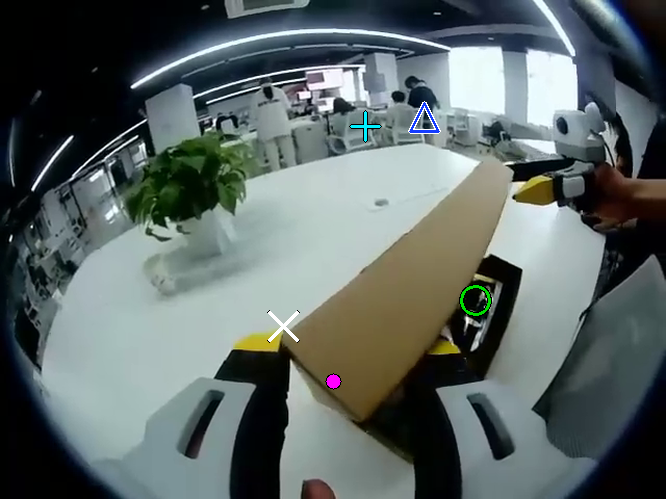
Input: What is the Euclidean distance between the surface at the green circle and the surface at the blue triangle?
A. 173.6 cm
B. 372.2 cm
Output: B. 372.2 cm
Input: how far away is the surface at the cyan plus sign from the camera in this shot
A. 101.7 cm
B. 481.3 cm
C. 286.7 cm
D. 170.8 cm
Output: C. 286.7 cm
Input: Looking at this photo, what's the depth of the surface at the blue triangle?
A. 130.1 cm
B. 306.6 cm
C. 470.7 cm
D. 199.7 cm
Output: B. 306.6 cm
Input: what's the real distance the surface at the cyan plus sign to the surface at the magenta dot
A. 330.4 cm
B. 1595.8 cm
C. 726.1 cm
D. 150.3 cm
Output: A. 330.4 cm
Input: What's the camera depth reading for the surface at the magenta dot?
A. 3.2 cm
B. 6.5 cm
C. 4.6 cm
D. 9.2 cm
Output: B. 6.5 cm
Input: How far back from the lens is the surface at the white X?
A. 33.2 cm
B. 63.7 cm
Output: A. 33.2 cm
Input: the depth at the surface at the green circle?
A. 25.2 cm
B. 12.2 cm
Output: A. 25.2 cm
